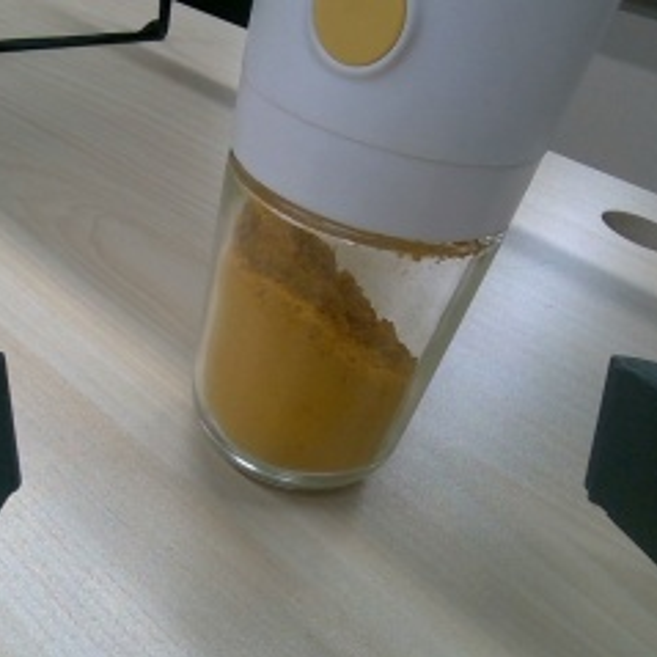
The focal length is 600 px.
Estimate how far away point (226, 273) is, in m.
0.12
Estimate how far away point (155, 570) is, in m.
0.12
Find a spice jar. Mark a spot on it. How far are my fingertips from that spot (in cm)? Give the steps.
Where the fingertips would meet: pixel (293, 376), depth ≈ 11.2 cm
Spice jar: pixel (399, 105), depth ≈ 8.3 cm
Forward = object depth - fingertip depth = 8.3 - 11.2 = -2.9 cm
Right of the fingertips ≈ 1.3 cm
Down from the fingertips ≈ -4.0 cm
Straight-line distance = sqrt(forward^2 + right^2 + down^2) = sqrt((-2.9)^2 + 1.3^2 + (-4.0)^2) = 5.1 cm
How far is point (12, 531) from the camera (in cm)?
12.5
